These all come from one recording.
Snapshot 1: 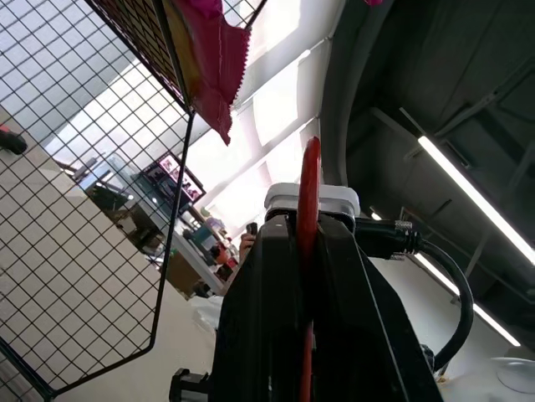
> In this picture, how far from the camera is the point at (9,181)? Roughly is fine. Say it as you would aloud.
Forty-six centimetres
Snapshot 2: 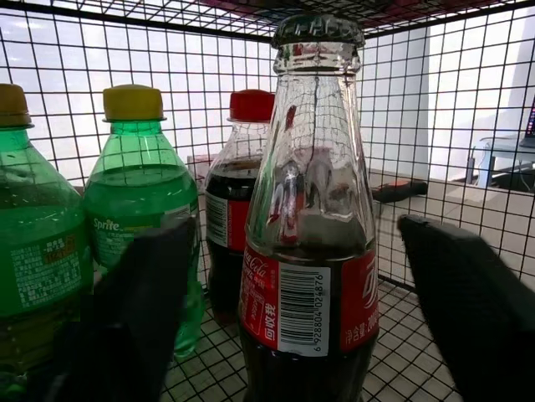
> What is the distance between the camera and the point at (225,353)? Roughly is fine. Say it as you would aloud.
Twenty-one centimetres
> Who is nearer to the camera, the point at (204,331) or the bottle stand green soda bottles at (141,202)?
The bottle stand green soda bottles at (141,202)
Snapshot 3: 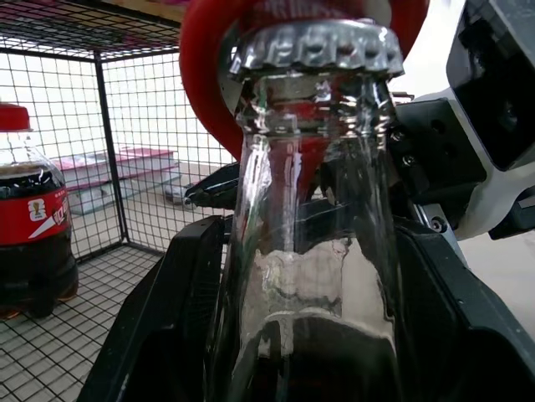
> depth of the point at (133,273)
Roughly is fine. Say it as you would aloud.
Thirty-two centimetres
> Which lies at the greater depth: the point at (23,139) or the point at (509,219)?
The point at (23,139)
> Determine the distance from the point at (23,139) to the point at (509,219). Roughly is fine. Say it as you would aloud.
Twenty-nine centimetres
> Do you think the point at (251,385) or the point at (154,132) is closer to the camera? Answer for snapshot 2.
The point at (251,385)
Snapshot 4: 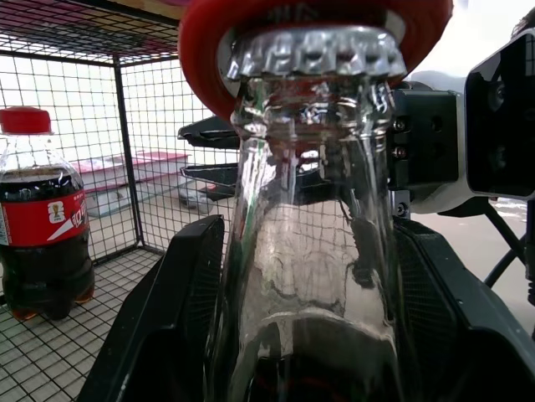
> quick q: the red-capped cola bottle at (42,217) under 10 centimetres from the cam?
No
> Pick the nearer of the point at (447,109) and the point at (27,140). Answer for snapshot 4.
The point at (447,109)
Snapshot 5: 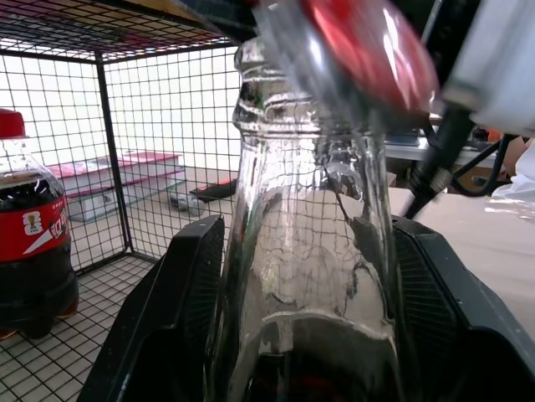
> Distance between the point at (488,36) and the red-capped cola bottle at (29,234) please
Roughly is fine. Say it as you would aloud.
Twenty-five centimetres
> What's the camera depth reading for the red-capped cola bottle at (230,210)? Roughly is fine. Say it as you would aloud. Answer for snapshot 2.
Twenty centimetres
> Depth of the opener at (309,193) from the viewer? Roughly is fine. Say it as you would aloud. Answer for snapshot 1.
Eight centimetres
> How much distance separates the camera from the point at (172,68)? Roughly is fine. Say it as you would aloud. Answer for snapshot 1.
Twenty centimetres
